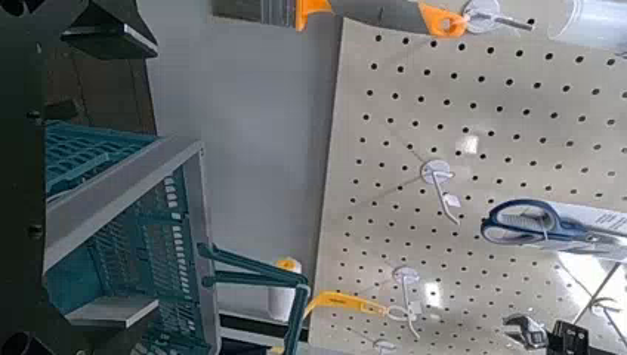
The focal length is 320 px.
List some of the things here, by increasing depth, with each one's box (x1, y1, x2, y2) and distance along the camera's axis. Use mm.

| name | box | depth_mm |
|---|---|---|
| blue-handled scissors | [481, 200, 627, 254] | 318 |
| teal plastic crate | [46, 124, 211, 355] | 357 |
| white pegboard | [309, 21, 627, 355] | 380 |
| white adhesive hook | [421, 160, 460, 225] | 397 |
| yellow tool handle | [303, 291, 387, 318] | 433 |
| white adhesive hook | [393, 266, 421, 340] | 481 |

